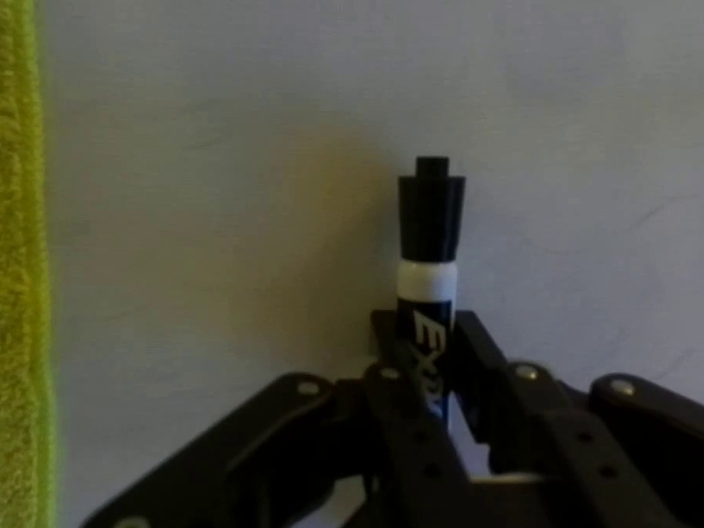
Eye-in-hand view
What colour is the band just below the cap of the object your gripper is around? White
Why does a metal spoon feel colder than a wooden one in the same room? Metal conducts heat away from your hand faster than wood does.
The black marker seen at (431,220) and pixel (102,491): which one is nearer to the camera? The black marker seen at (431,220)
Depth to pixel (529,200), please. 17.9cm
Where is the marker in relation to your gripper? The marker is between the jaws of the gripper.
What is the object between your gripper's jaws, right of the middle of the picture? Marker
